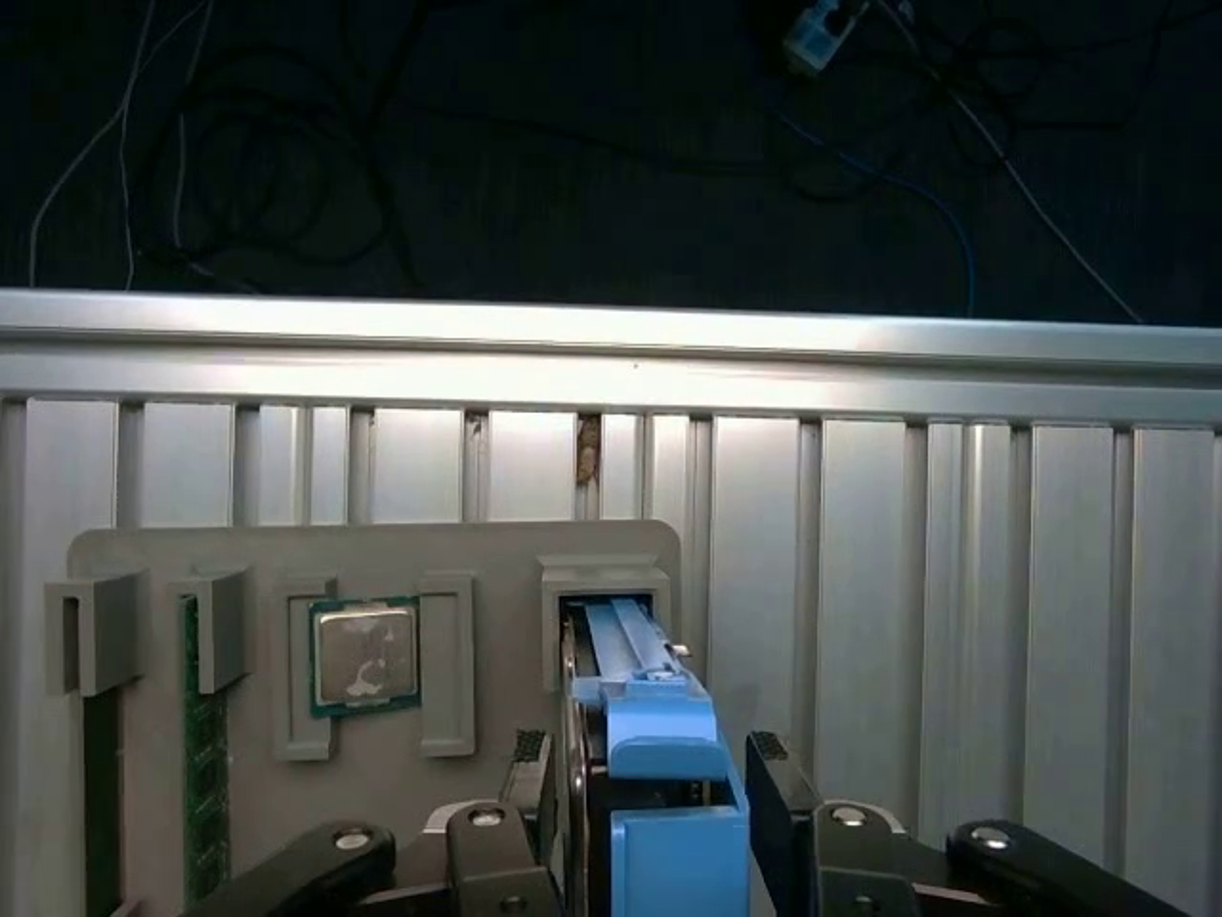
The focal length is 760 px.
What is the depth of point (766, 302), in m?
1.096
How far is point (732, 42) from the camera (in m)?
1.091
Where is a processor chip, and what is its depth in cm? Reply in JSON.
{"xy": [363, 640], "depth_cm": 24.6}
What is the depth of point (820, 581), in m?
0.272
